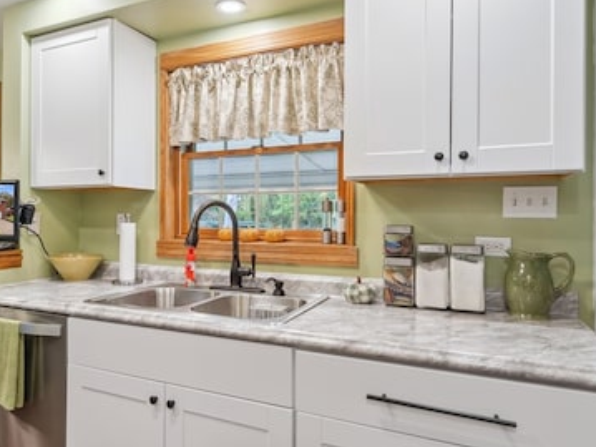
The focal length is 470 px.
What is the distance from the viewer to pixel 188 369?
62.9 inches

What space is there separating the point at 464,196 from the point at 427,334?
0.73m

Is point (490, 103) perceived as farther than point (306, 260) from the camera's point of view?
No

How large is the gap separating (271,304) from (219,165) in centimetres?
87

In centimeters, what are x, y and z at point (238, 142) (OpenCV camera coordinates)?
(-33, -44, 252)

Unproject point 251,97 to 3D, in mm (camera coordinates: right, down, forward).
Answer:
(-247, -643, 2381)

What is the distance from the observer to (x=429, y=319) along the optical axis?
1.71 meters

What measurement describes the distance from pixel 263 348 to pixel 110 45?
5.54 ft

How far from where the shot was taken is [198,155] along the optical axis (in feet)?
8.46

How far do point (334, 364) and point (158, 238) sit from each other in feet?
4.89

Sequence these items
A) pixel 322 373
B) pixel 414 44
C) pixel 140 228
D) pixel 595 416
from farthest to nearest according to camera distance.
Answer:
1. pixel 140 228
2. pixel 414 44
3. pixel 322 373
4. pixel 595 416

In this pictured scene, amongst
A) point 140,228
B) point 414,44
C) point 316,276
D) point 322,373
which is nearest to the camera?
point 322,373

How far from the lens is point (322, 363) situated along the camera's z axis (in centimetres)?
143

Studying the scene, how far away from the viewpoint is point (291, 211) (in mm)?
2412

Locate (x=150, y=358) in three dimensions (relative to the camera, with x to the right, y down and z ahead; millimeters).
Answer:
(-537, 483, 1656)

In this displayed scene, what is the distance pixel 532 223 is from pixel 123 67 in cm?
199

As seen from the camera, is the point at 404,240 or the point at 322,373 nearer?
the point at 322,373

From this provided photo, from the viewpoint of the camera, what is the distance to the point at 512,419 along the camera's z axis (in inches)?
49.7

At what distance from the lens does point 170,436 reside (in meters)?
1.62

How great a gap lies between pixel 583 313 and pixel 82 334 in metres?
1.87

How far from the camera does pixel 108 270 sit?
2.66 m

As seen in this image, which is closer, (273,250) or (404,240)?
(404,240)

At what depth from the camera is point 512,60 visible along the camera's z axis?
5.37ft
